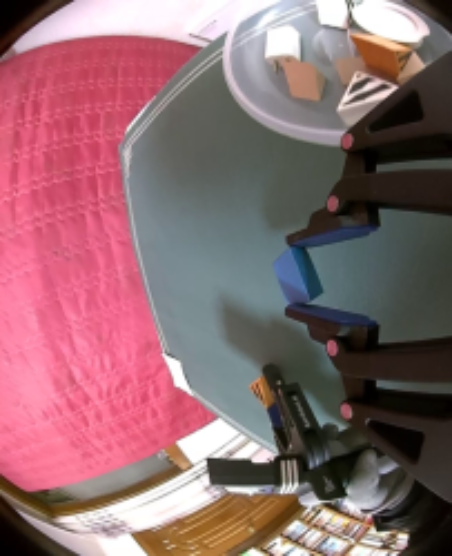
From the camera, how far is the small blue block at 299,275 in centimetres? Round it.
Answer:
11 centimetres
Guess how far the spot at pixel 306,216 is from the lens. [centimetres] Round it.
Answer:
18 centimetres
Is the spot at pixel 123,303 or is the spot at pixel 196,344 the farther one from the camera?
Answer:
the spot at pixel 123,303
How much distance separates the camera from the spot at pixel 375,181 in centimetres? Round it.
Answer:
5 centimetres
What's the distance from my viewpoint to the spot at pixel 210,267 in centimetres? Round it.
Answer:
31 centimetres
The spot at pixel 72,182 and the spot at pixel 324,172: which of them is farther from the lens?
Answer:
the spot at pixel 72,182
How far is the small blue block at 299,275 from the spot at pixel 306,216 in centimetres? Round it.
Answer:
10 centimetres
